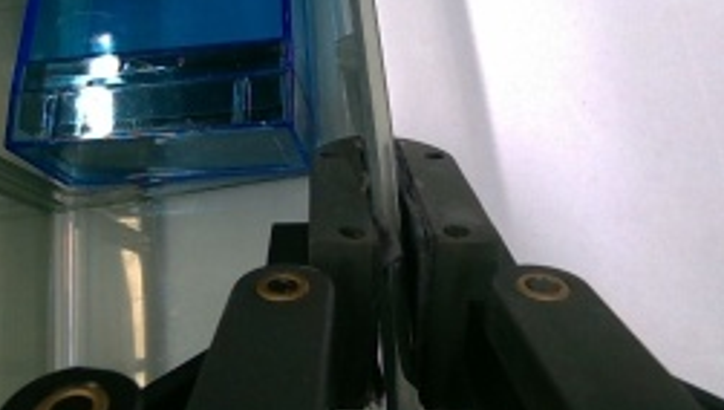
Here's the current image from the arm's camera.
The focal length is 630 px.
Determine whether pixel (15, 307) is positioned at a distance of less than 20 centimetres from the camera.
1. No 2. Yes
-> 2. Yes
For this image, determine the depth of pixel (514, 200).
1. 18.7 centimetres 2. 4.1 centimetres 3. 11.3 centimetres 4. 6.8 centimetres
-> 3. 11.3 centimetres
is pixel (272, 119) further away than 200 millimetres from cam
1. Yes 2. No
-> 2. No
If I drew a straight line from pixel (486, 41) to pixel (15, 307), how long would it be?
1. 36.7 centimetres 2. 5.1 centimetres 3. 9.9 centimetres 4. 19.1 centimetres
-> 3. 9.9 centimetres
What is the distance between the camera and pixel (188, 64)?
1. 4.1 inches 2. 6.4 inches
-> 1. 4.1 inches
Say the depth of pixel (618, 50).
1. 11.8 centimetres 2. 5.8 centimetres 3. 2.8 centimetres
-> 1. 11.8 centimetres
